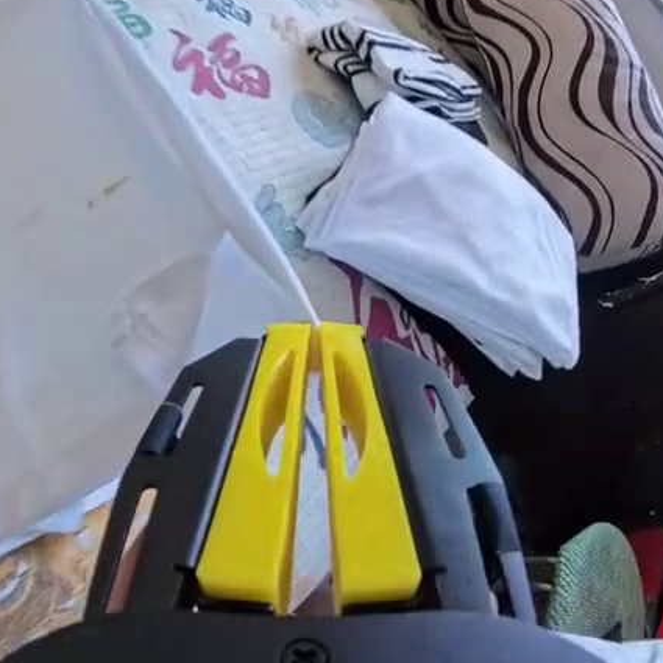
**Question:** Depth reading at the surface at (403, 367)?
**Answer:** 10.4 cm

**Question:** Which is closer to the camera if you compare the surface at (563, 601) and the surface at (7, 375)?
**Answer:** the surface at (7, 375)

**Question:** Tell me the distance from the viewpoint to the surface at (432, 28).
**Answer:** 90.5 cm

**Question:** Which object, the surface at (150, 593) or the surface at (239, 395), has more distance to the camera?
**Answer:** the surface at (239, 395)

**Question:** How far into the scene is the surface at (219, 390), counting from the camera?
**Answer:** 9.5 cm

**Question:** Length of the straight line joining the surface at (563, 601) and the surface at (219, 390)?
**Answer:** 55.8 cm

